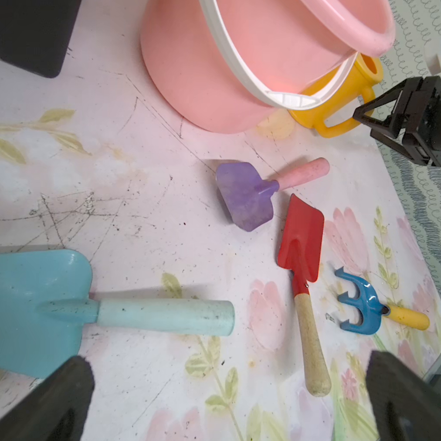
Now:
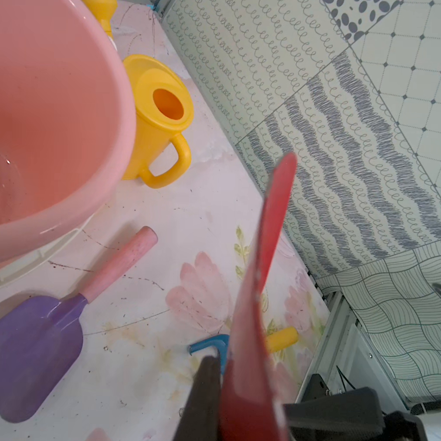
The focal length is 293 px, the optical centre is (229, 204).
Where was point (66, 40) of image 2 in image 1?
out of view
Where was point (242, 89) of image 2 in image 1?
hidden
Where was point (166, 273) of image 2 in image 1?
[324, 206]
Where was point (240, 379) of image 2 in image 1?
moved
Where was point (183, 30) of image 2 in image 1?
hidden
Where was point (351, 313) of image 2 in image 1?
out of view
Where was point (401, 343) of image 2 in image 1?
out of view
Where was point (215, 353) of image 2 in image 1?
[354, 290]
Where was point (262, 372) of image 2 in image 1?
on the gripper
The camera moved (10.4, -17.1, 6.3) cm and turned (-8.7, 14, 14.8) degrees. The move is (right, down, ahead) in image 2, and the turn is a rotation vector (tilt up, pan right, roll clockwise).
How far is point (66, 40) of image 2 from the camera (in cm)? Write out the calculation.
Same point in image 1: out of view, so can't triangulate
Depth by eye ≈ 22.1 cm
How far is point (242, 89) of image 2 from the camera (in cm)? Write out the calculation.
Same point in image 1: hidden, so can't triangulate
Depth by eye ≈ 63.5 cm
